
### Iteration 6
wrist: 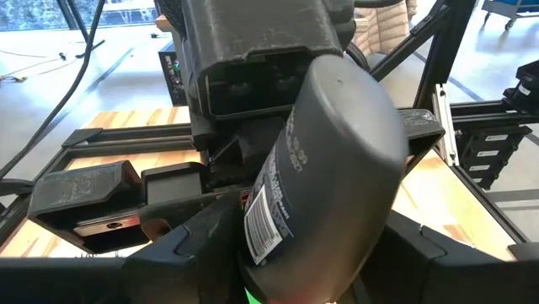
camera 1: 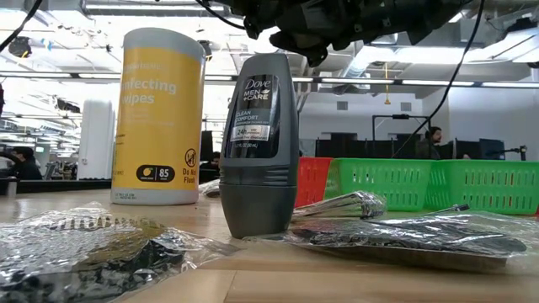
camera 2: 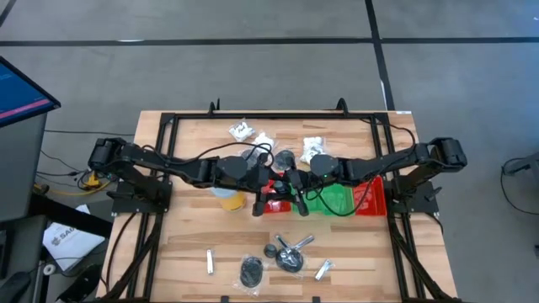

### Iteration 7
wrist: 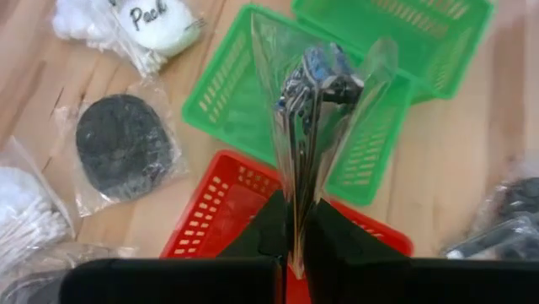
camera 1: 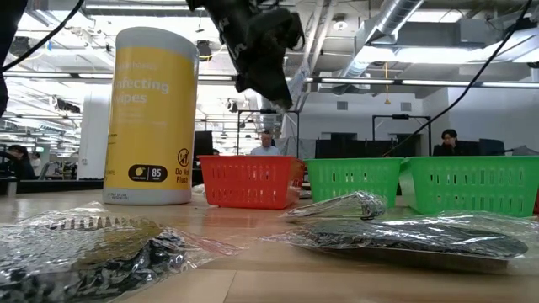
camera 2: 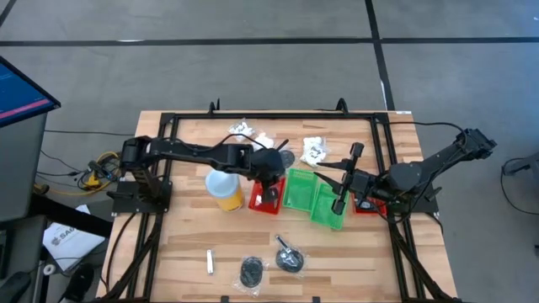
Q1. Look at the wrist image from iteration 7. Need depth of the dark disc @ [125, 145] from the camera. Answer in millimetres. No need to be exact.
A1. Around 235 mm.

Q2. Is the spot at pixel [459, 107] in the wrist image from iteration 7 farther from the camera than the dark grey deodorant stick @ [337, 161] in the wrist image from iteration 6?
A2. Yes.

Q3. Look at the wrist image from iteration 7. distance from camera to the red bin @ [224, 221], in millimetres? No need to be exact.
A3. Around 235 mm.

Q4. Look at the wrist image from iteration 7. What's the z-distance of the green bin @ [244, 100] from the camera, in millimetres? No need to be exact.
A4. Around 262 mm.

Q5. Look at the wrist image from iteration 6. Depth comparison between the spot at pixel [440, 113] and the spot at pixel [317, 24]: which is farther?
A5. The spot at pixel [440, 113].

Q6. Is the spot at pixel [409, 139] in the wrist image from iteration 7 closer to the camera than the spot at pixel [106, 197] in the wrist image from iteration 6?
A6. No.

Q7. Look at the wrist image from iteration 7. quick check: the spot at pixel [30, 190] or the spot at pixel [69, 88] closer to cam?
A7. The spot at pixel [30, 190].

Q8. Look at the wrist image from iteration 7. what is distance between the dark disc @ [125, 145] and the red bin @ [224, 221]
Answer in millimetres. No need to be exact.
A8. Around 108 mm.

